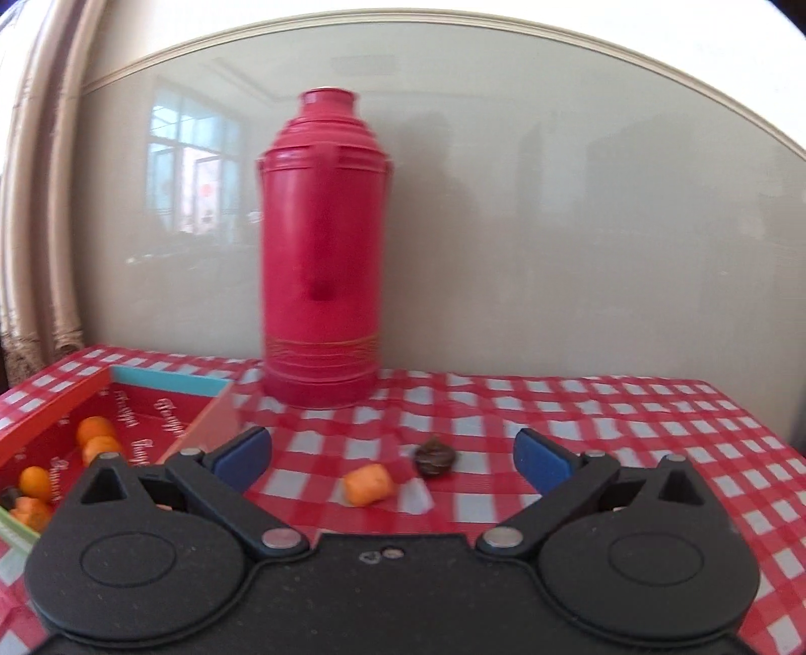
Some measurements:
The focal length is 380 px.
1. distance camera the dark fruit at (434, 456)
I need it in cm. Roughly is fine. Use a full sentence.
The range from the camera to the dark fruit at (434, 456) is 30 centimetres.
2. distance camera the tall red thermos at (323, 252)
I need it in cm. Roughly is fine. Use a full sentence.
The range from the camera to the tall red thermos at (323, 252) is 35 centimetres.
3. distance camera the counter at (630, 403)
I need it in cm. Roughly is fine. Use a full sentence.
The range from the camera to the counter at (630, 403) is 43 centimetres.
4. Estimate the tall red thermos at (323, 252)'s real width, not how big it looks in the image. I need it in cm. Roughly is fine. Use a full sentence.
Measured across, the tall red thermos at (323, 252) comes to 13 centimetres.
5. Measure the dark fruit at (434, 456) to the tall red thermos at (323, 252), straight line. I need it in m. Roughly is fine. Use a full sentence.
The tall red thermos at (323, 252) lies at a distance from the dark fruit at (434, 456) of about 0.21 metres.
